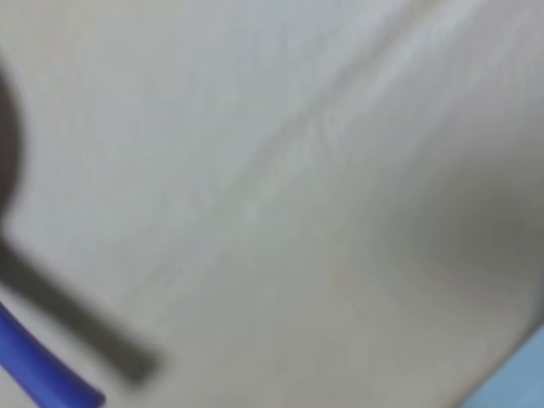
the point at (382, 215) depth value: 14.9 in.
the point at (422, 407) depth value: 15.0 in.
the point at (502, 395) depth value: 22.4 in.
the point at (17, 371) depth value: 12.9 in.
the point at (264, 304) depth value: 14.9 in.
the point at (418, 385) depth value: 15.0 in.
